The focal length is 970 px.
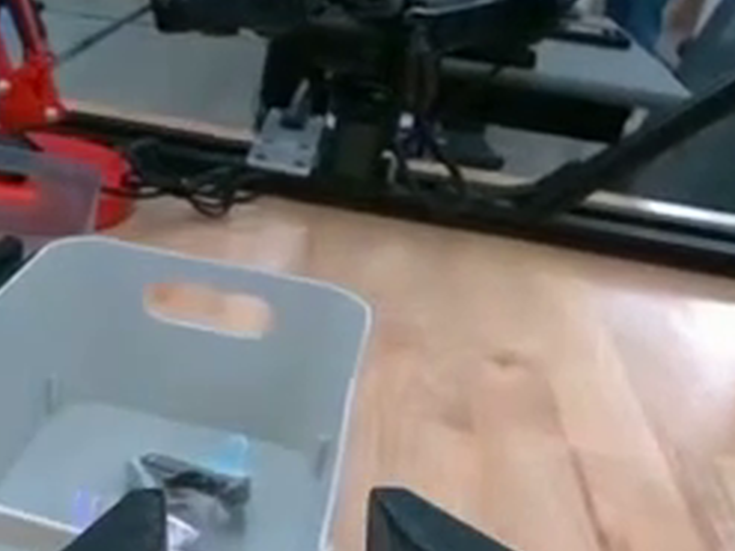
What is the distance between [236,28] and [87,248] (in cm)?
21.8

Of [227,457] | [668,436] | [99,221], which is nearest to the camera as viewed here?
[227,457]

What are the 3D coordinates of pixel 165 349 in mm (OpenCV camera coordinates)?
(-90, 33, 419)

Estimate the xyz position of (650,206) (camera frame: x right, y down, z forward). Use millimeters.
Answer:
(228, -54, 869)

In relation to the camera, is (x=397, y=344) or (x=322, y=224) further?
(x=322, y=224)

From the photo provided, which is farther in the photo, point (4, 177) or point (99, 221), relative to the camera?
point (99, 221)

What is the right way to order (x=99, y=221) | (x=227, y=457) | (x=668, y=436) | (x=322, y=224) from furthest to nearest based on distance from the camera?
(x=322, y=224) > (x=99, y=221) > (x=668, y=436) > (x=227, y=457)

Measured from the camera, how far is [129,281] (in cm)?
40.9

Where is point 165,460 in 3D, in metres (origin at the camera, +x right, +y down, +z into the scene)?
(-0.083, 0.076, 0.387)

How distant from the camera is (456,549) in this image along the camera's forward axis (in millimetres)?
89

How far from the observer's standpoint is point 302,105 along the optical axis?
2.657ft

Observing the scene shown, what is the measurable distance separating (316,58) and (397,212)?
0.133 metres

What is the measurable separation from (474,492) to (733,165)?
38.15 inches

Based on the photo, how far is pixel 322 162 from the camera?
0.779 metres

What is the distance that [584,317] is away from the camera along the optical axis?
655mm

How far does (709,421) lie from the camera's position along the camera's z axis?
550mm

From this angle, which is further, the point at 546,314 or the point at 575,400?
the point at 546,314

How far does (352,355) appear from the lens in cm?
39.1

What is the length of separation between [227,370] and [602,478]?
0.604 ft

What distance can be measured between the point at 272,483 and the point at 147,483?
0.058m

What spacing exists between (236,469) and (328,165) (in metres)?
0.407

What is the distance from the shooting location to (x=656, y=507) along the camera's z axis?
457 millimetres

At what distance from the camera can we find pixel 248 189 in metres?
0.760
